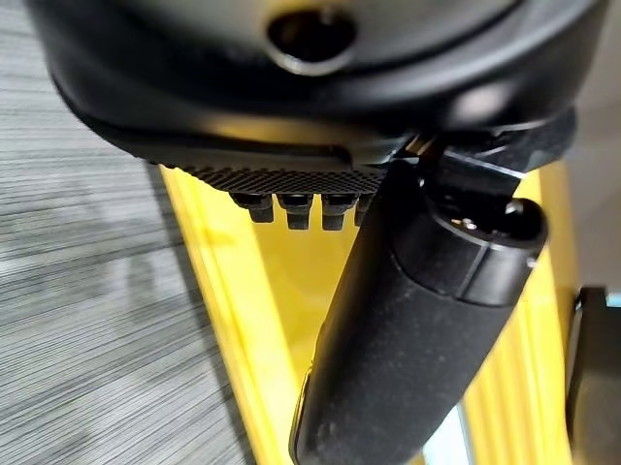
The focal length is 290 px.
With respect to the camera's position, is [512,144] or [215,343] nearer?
[512,144]

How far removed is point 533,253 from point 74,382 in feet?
2.057

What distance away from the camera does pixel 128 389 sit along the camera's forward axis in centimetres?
51.1

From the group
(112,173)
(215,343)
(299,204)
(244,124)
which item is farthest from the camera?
(215,343)

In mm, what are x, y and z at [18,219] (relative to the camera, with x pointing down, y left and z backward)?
(-38, 448, -427)

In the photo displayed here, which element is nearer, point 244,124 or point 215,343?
point 244,124

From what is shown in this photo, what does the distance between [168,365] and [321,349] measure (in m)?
0.577

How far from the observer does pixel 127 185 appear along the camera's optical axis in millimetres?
528

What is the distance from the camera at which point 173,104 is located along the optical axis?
5.4cm

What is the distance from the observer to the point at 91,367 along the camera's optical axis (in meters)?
0.477

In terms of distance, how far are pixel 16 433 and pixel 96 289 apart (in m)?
0.222

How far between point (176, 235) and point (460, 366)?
60.1 centimetres

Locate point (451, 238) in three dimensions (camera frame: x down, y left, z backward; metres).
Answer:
(-0.001, -0.028, -0.065)

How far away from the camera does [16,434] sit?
15.94 inches

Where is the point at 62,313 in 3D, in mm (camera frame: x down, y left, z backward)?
(106, 405, -455)

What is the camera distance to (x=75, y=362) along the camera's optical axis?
46.1 cm

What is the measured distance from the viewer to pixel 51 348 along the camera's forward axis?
1.454 ft

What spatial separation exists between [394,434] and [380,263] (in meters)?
0.061

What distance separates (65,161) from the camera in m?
0.470

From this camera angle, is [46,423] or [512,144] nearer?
[512,144]

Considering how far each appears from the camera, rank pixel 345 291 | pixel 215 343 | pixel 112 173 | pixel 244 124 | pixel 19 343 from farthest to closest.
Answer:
1. pixel 215 343
2. pixel 112 173
3. pixel 19 343
4. pixel 345 291
5. pixel 244 124

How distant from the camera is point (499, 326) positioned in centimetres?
7.4

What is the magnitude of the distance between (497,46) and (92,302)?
0.610 m
